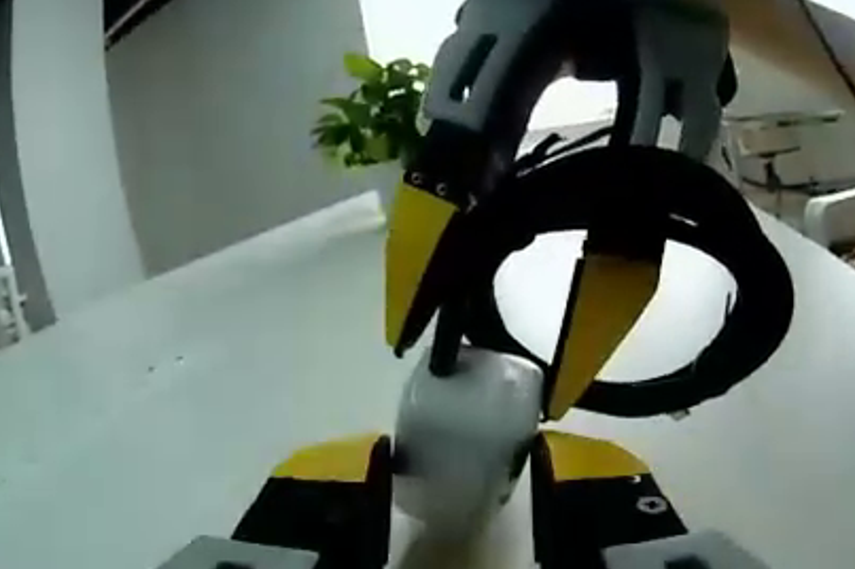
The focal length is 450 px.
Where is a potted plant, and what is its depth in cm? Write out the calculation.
Position in the image: (365, 130)
Edges: (349, 169), (398, 61)
Apparent size = √((398 - 349)² + (169 - 61)²) = 119 px
Physical size ≈ 25.2 cm
Distance = focal length × physical size / apparent size = 450 × 25.2 / 119 = 95.3 cm
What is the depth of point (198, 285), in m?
0.681
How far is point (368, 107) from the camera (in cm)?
86.4
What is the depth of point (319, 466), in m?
0.087
